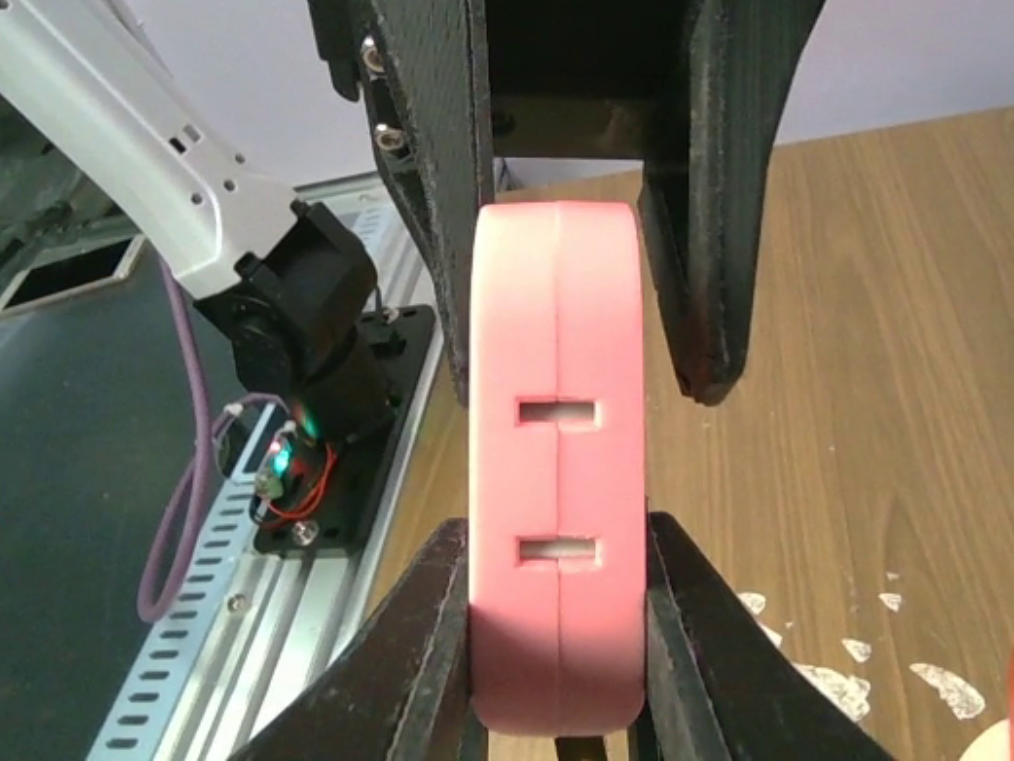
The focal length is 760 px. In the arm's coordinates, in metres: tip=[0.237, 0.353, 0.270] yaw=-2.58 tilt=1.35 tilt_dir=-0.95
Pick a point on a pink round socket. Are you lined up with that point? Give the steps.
Pink round socket: at (557, 396)
Spot straight below the gripper: (557, 558)
Offset right in the picture ≈ 0.009 m
Offset up in the picture ≈ -0.003 m
Picture right, in the arm's axes = (cos(yaw), sin(yaw)) = (cos(-2.58), sin(-2.58)) = (-0.846, -0.533)
Picture up, in the arm's axes = (-sin(yaw), cos(yaw)) = (0.533, -0.846)
Move = offset right × picture right + offset up × picture up = 0.009 × (-0.846, -0.533) + (-0.003) × (0.533, -0.846) = (-0.009, -0.002) m
Target = tip + move = (0.237, 0.353) + (-0.009, -0.002) = (0.228, 0.351) m
Length of the move = √((-0.009)² + (-0.002)²) = 0.009 m
Lined up (within 0.02 m)? 0.009 < 0.02, so yes
